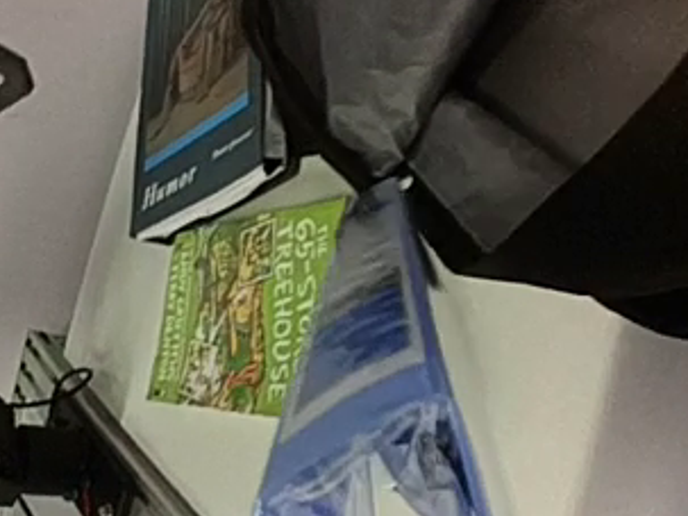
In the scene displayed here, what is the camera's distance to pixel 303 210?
1.544 ft

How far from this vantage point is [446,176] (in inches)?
13.85

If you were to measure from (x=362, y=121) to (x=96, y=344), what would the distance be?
1.506 ft

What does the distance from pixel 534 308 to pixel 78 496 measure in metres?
0.464

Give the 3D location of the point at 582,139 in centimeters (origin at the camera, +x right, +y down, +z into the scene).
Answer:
(10.2, -5.2, 32.5)

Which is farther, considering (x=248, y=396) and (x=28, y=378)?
(x=28, y=378)

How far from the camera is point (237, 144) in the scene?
0.530 meters

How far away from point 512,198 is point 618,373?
3.41 inches

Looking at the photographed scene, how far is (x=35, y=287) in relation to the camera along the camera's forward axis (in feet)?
2.567

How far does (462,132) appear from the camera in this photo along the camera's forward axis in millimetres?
347

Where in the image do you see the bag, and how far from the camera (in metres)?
(659,117), 0.211 metres

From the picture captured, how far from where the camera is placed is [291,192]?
0.523 m

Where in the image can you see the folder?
(353, 412)

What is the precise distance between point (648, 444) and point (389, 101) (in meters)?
0.189

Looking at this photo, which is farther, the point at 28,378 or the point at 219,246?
the point at 28,378

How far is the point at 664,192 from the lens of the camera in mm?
218

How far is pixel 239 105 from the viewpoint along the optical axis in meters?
0.539

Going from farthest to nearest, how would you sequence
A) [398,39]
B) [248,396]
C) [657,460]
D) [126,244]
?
1. [126,244]
2. [248,396]
3. [398,39]
4. [657,460]

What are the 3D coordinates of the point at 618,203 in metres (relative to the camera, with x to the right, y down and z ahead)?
(0.083, -0.017, 0.227)
